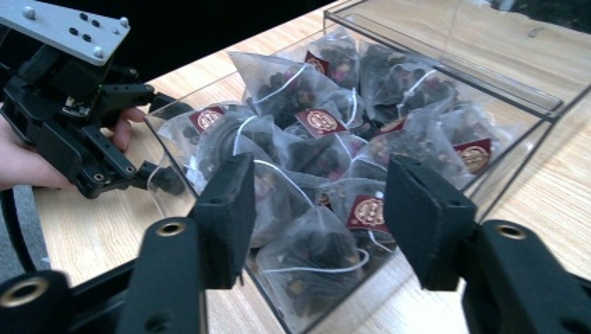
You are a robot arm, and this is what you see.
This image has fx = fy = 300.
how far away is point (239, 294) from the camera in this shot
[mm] Around 198 mm
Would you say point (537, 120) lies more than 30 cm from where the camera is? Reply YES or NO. NO
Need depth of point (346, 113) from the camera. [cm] Around 16.9 cm
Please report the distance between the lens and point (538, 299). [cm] Around 5.0 cm
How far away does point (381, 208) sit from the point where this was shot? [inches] Around 5.2 in
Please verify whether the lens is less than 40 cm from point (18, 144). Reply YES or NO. YES
